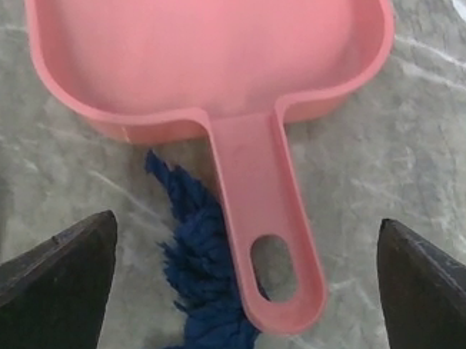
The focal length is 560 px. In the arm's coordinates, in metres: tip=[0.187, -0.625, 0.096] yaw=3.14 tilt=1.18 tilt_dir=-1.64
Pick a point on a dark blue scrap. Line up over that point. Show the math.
Dark blue scrap: at (217, 346)
Where the gripper would land: (235, 249)
Offset right in the picture ≈ -0.003 m
Offset up in the picture ≈ -0.031 m
Picture right, in the arm's axes = (cos(yaw), sin(yaw)) = (cos(3.14), sin(3.14)) = (-1.000, 0.002)
Picture up, in the arm's axes = (-sin(yaw), cos(yaw)) = (-0.002, -1.000)
Move = offset right × picture right + offset up × picture up = -0.003 × (-1.000, 0.002) + (-0.031) × (-0.002, -1.000) = (0.003, 0.031) m
Target = tip + move = (0.187, -0.625) + (0.003, 0.031) = (0.190, -0.594) m
Distance to move = √(0.003² + 0.031²) = 0.031 m
Lined up before moving (within 0.02 m)? 0.031 ≥ 0.02, so no
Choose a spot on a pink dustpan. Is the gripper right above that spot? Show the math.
Pink dustpan: at (220, 10)
Where the gripper would land: (235, 249)
Offset right in the picture ≈ -0.006 m
Offset up in the picture ≈ 0.108 m
Picture right, in the arm's axes = (cos(yaw), sin(yaw)) = (cos(3.14), sin(3.14)) = (-1.000, 0.002)
Picture up, in the arm's axes = (-sin(yaw), cos(yaw)) = (-0.002, -1.000)
Move = offset right × picture right + offset up × picture up = -0.006 × (-1.000, 0.002) + 0.108 × (-0.002, -1.000) = (0.006, -0.108) m
Target = tip + move = (0.187, -0.625) + (0.006, -0.108) = (0.193, -0.733) m
Distance to move = √(0.006² + (-0.108)²) = 0.108 m
Lined up (within 0.02 m)? 0.108 ≥ 0.02, so no
